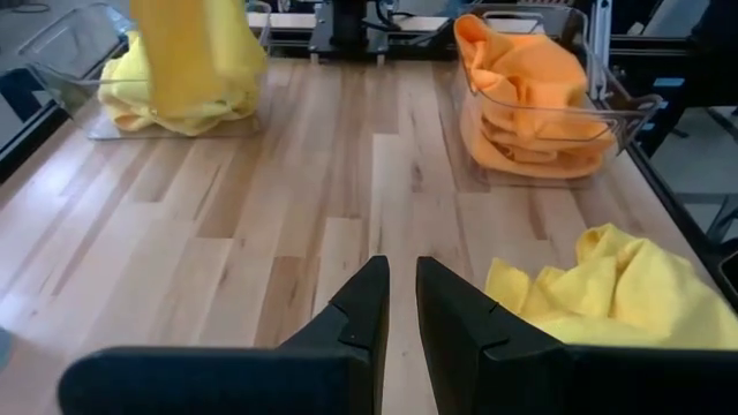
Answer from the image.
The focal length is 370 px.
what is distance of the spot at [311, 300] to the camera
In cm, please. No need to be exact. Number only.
32

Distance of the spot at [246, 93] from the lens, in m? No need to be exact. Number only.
0.45

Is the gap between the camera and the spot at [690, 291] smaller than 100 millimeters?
no

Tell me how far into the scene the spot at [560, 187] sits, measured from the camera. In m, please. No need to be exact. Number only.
0.42

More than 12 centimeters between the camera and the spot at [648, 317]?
yes

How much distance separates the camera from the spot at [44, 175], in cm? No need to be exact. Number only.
42

